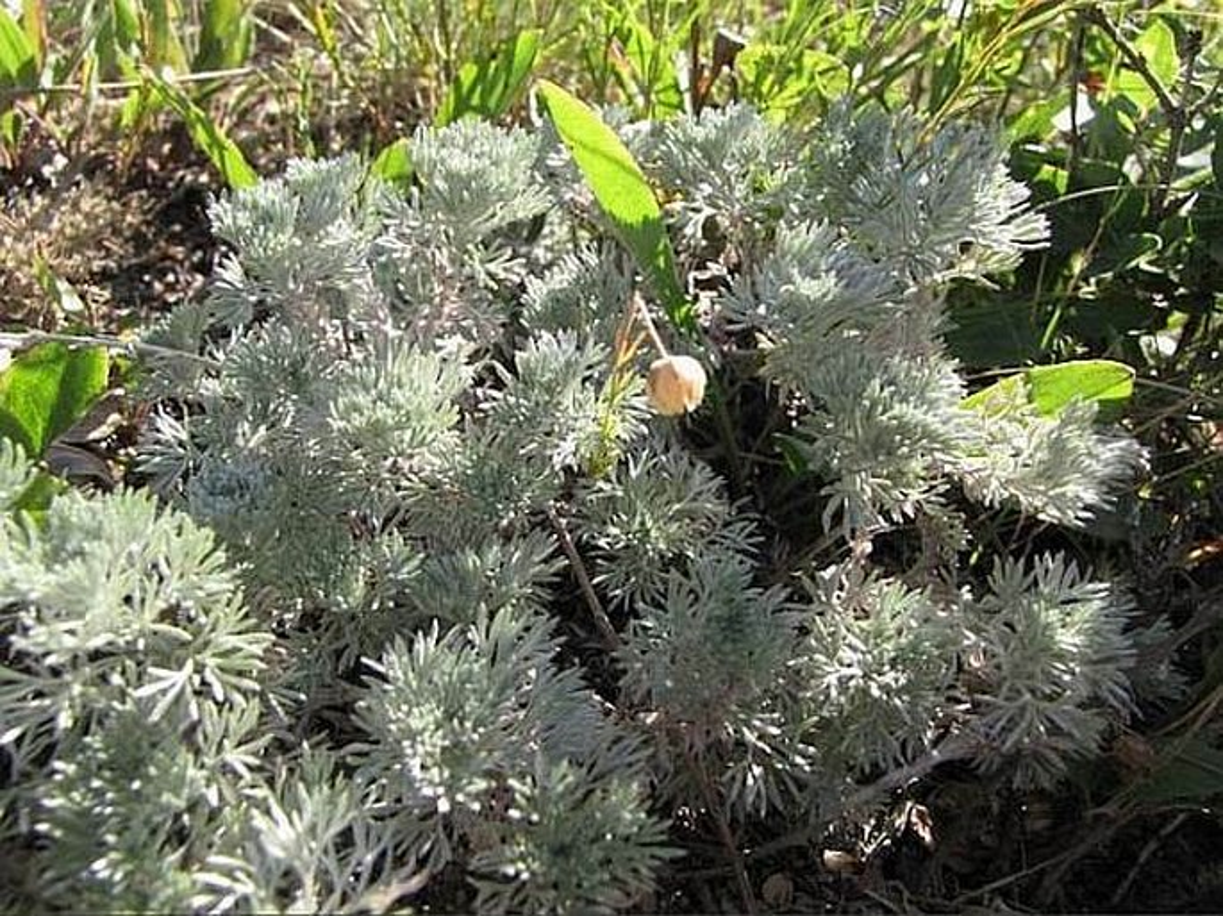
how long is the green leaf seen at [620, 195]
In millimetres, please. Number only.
51
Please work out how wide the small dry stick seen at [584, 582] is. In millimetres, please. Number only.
2
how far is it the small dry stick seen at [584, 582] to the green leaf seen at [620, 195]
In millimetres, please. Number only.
75
